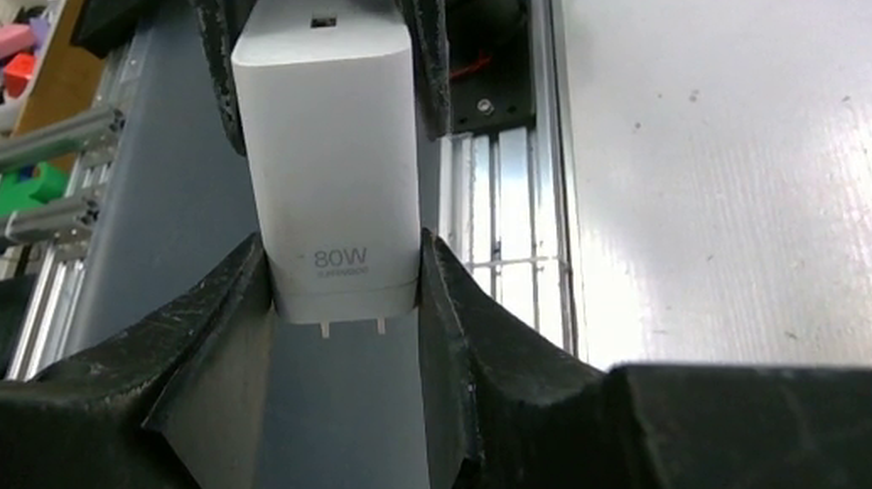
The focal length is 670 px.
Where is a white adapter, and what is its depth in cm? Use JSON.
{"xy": [321, 56], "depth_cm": 11.1}
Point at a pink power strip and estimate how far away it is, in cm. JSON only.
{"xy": [10, 39], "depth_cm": 119.5}
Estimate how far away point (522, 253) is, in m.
0.456
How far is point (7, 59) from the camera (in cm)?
121.6
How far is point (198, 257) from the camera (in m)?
0.621
